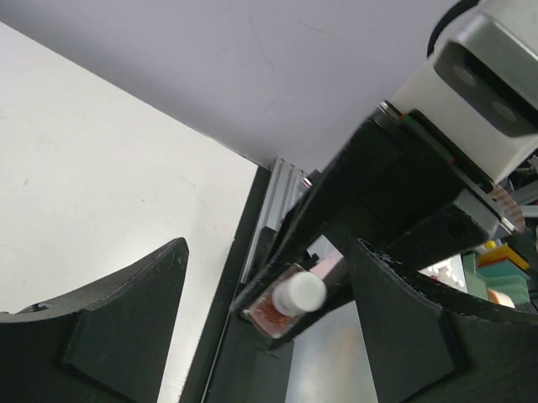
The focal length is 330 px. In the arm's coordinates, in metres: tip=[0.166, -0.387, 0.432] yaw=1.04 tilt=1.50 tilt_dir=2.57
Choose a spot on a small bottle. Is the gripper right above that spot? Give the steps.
Small bottle: pixel (298, 293)
Going straight down, the gripper lands at: (125, 370)
Gap right in the picture: about 0.010 m
Gap up in the picture: about -0.023 m (as if seen from straight overhead; perspective puts the point's pixel above the landing spot)
Picture right, in the arm's axes = (cos(yaw), sin(yaw)) = (cos(1.04), sin(1.04)) = (0.506, 0.862)
Picture up, in the arm's axes = (-sin(yaw), cos(yaw)) = (-0.862, 0.506)
Move = gap right * picture right + gap up * picture up = 0.010 * (0.506, 0.862) + (-0.023) * (-0.862, 0.506) = (0.025, -0.003) m
Goal = tip + move = (0.166, -0.387) + (0.025, -0.003) = (0.191, -0.390) m
Distance to move = sqrt(0.025^2 + (-0.003)^2) = 0.025 m
Lined up (within 0.02 m)? 0.025 >= 0.02, so no
